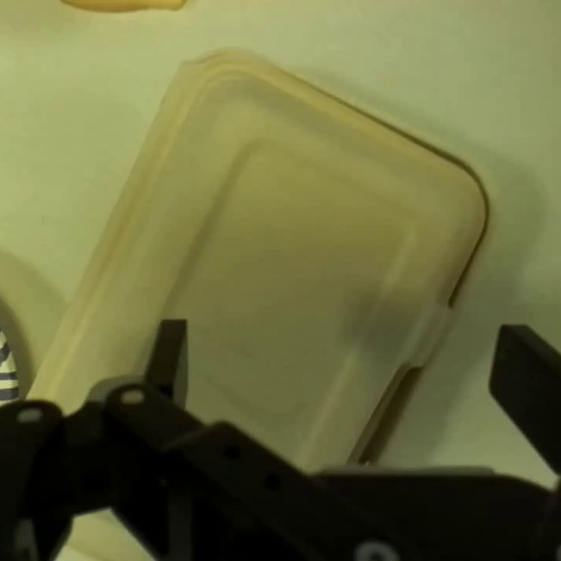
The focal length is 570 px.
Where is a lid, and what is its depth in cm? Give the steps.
Position in the image: (294, 228)
Endpoints: (114, 212), (427, 355)
Size in pixels = √((427 − 114)² + (355 − 212)²) = 344 px
Actual size ≈ 18.1 cm
Depth = focal length × actual size ÷ size in pixels = 570 × 18.1 ÷ 344 = 30.0 cm
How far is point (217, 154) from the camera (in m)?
0.284
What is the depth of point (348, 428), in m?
0.304
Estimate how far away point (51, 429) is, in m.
0.103
